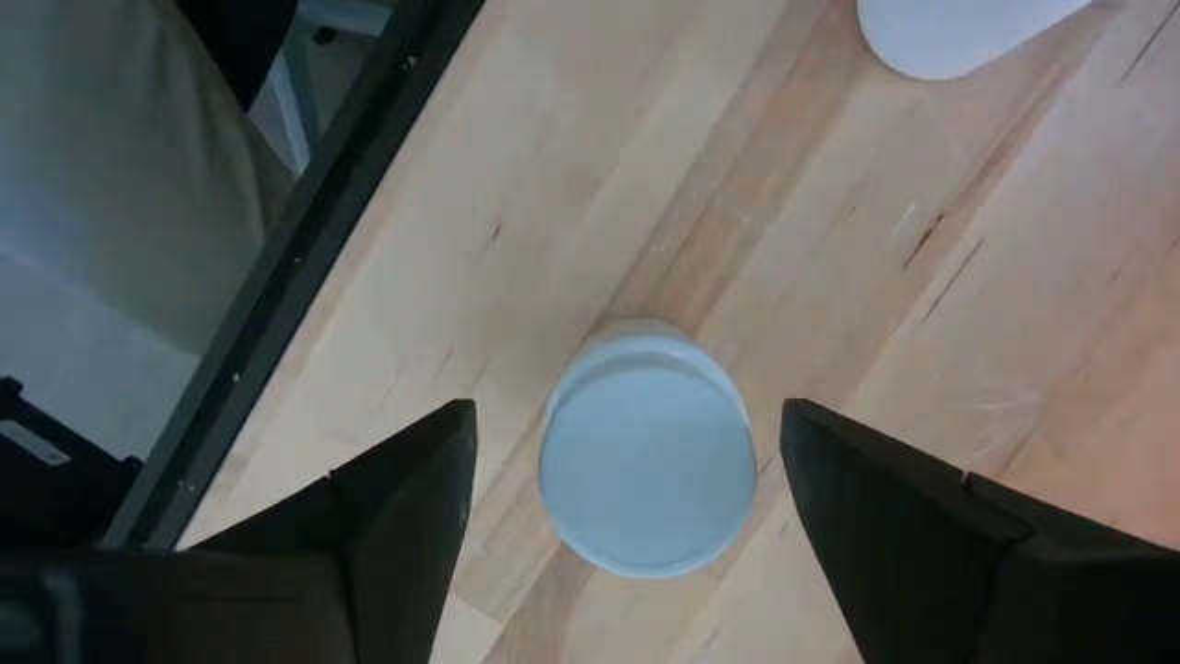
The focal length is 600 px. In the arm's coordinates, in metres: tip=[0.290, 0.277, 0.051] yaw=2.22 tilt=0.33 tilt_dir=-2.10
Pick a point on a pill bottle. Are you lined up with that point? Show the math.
Pill bottle: pixel (646, 473)
Spot straight below the gripper: (643, 432)
Offset right in the image ≈ 0.001 m
Offset up in the image ≈ -0.003 m
Image right, in the arm's axes = (cos(yaw), sin(yaw)) = (cos(2.22), sin(2.22)) = (-0.605, 0.797)
Image up, in the arm's axes = (-sin(yaw), cos(yaw)) = (-0.797, -0.605)
Move = offset right × image right + offset up × image up = 0.001 × (-0.605, 0.797) + (-0.003) × (-0.797, -0.605) = (0.002, 0.003) m
Target = tip + move = (0.290, 0.277) + (0.002, 0.003) = (0.292, 0.280) m
Length of the move = √(0.002² + 0.003²) = 0.004 m
Lined up (within 0.02 m)? 0.004 < 0.02, so yes
